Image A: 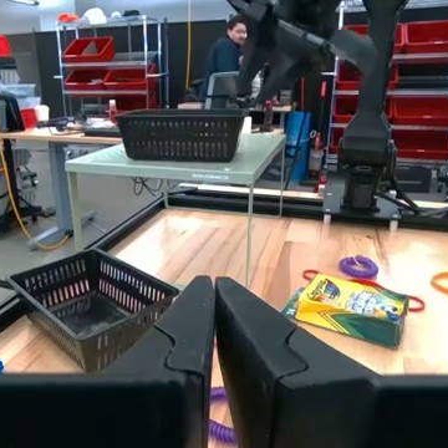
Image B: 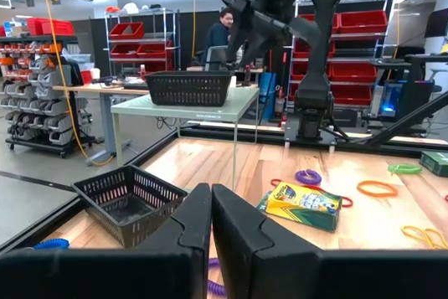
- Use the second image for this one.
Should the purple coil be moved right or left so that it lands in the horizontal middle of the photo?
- left
